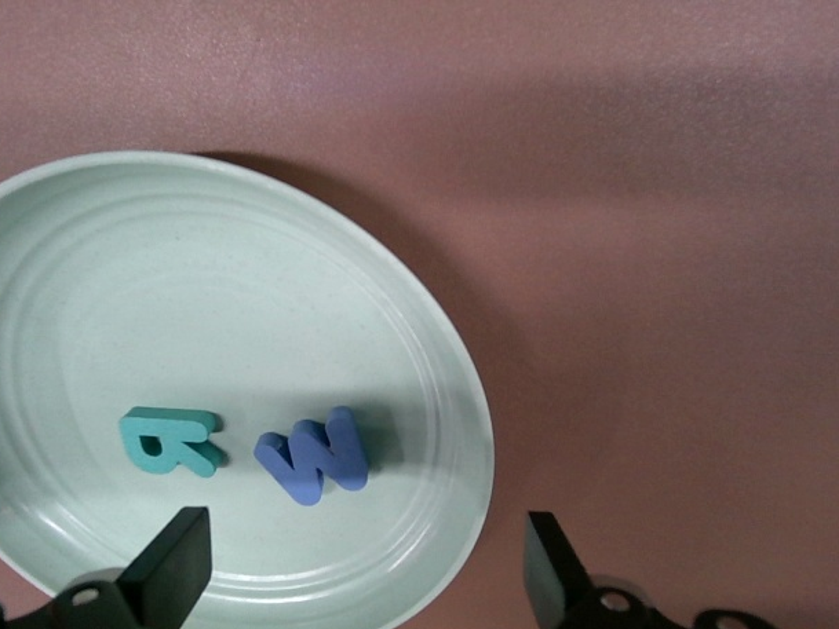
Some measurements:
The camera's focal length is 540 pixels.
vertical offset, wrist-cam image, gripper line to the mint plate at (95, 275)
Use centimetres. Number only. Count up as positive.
8
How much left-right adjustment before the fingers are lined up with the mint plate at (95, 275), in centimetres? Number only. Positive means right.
-9
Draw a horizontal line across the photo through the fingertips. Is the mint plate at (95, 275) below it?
no
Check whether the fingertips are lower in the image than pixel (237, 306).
yes
